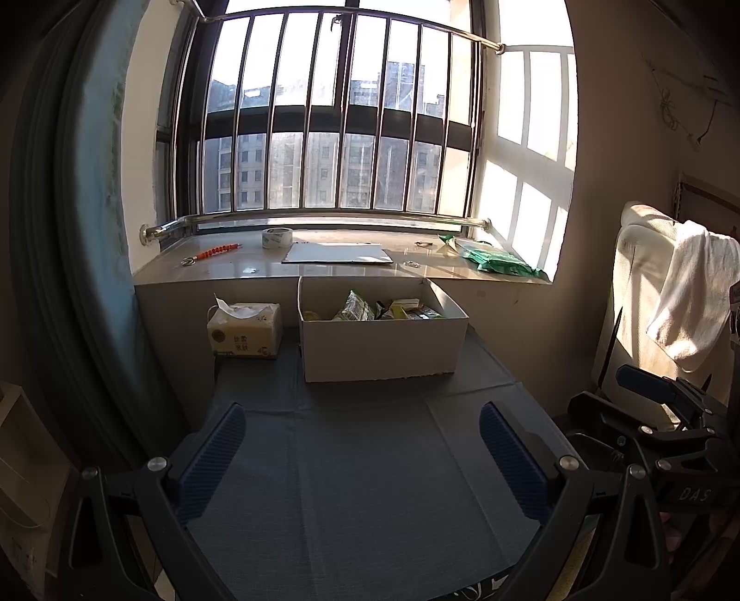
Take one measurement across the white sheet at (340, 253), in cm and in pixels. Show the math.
True size: about 27.7 cm
Edges: (287, 253), (387, 254)
Size in pixels = sqrt((387 - 287)^2 + (254 - 253)^2) = 100 px
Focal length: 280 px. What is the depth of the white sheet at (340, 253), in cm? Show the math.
Depth = focal length * true size / size in pixels = 280 * 27.7 / 100 = 77.6 cm
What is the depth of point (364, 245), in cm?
85.3
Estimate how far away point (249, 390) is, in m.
0.44
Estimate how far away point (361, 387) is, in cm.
47.5
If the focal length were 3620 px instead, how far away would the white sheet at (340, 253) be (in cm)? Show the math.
Depth = focal length * true size / size in pixels = 3620 * 27.7 / 100 = 1002.7 cm
